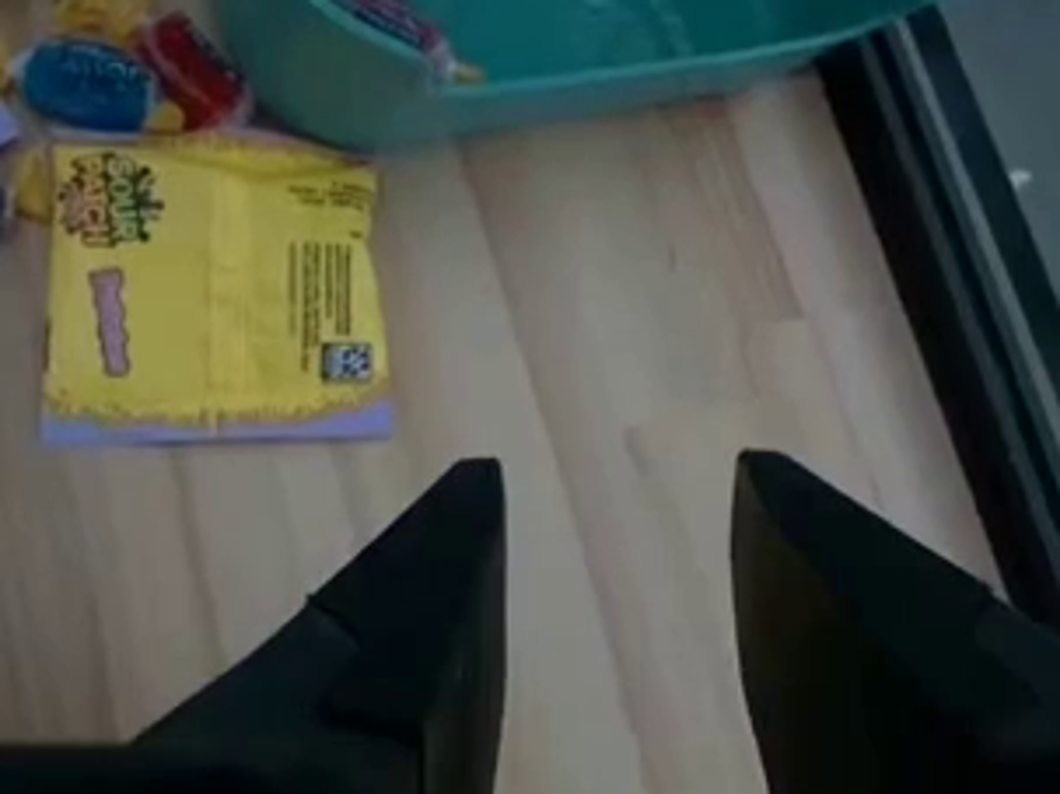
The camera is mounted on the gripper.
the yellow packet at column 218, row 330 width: 75 mm
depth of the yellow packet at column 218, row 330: 266 mm
